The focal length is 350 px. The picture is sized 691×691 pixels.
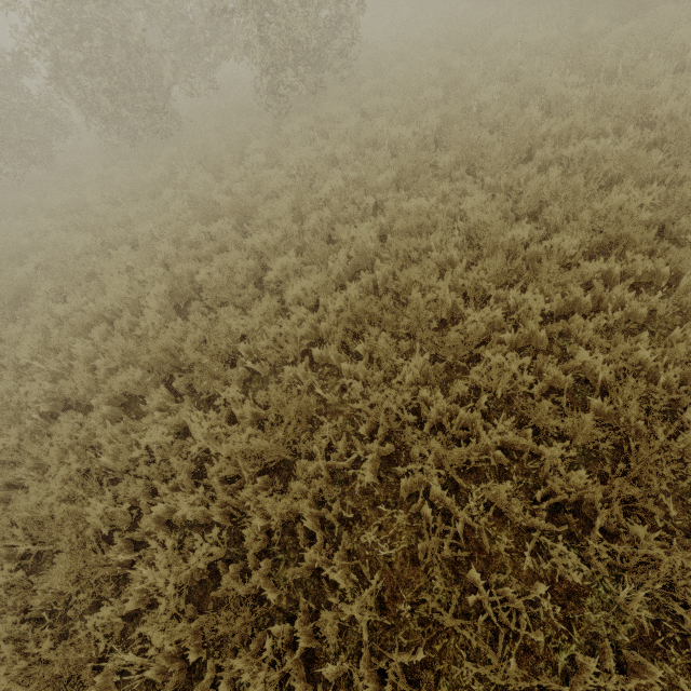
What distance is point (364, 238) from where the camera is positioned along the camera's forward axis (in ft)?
17.9

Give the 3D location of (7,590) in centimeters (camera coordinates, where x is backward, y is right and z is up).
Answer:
(-374, -366, -264)

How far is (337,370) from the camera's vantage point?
4.72 meters

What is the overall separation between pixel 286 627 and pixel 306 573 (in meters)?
0.43

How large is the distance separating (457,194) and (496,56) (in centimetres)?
661

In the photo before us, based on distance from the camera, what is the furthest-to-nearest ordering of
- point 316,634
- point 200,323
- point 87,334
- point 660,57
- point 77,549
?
1. point 660,57
2. point 87,334
3. point 200,323
4. point 77,549
5. point 316,634

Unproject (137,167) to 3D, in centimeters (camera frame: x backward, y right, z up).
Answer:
(-1021, -614, 525)

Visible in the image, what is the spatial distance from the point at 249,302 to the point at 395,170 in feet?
12.5

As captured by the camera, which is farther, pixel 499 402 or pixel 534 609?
pixel 499 402

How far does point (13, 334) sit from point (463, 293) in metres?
8.30

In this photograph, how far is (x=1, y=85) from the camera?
1114cm

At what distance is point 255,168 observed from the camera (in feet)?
27.8

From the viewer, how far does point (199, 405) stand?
16.2 ft

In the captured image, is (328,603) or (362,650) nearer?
(362,650)

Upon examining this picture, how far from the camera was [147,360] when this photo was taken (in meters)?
4.88

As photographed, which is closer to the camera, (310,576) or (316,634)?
(316,634)

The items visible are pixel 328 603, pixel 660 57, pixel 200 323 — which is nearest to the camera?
pixel 328 603

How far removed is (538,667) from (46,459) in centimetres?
558

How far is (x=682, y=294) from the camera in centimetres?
407

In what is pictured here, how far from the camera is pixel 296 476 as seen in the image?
156 inches

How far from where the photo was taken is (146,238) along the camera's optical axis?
804 cm

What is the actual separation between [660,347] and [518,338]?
1.37m

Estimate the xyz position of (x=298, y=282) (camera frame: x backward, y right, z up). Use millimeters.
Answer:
(-5109, -695, 934)
